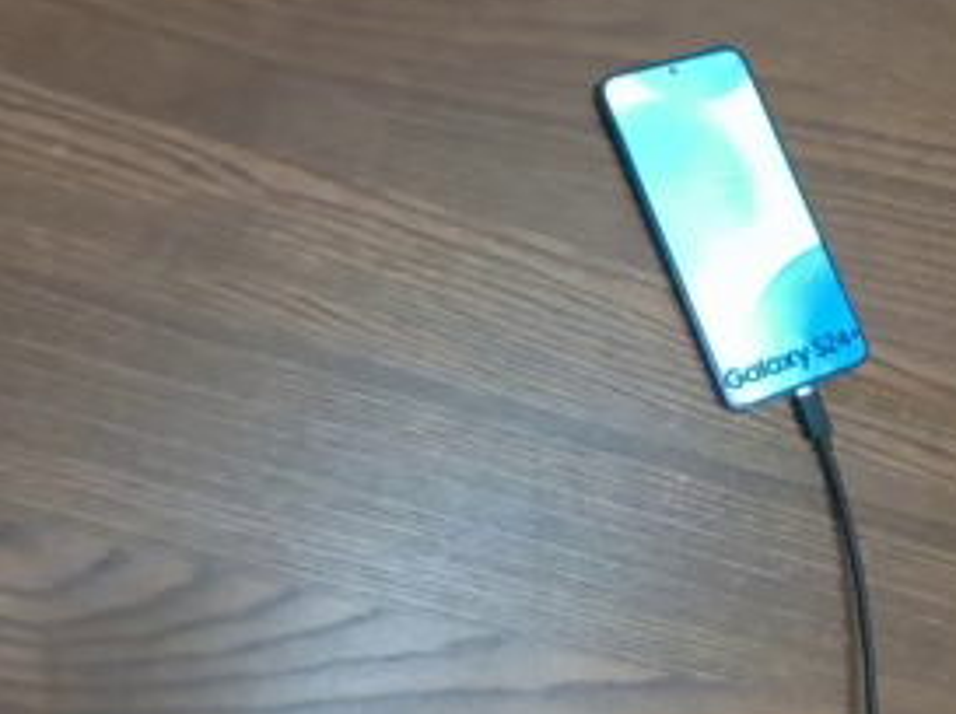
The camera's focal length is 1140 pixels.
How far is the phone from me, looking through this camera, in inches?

19.8 in.

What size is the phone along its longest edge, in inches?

6.2 in.

